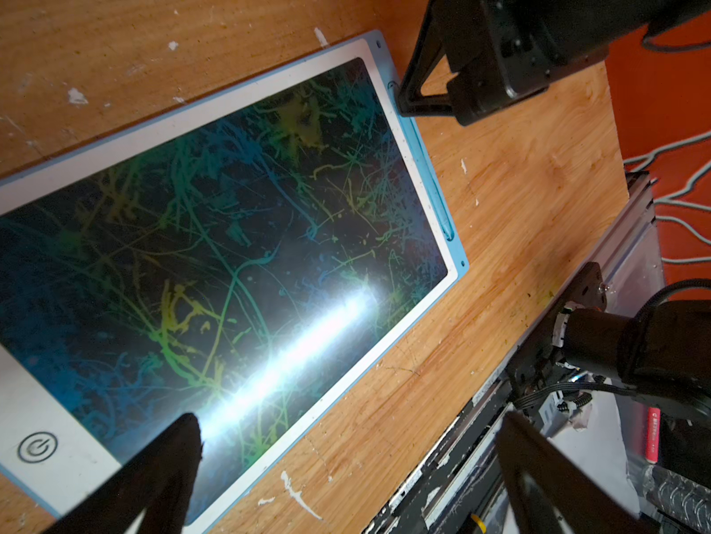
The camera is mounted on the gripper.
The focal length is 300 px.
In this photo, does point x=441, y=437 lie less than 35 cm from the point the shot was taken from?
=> Yes.
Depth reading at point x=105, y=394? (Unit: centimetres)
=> 14.2 cm.
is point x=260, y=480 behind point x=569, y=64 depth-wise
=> Yes.
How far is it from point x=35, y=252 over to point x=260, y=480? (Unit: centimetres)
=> 16.7 cm.
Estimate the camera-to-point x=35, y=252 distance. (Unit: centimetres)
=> 12.6 cm.
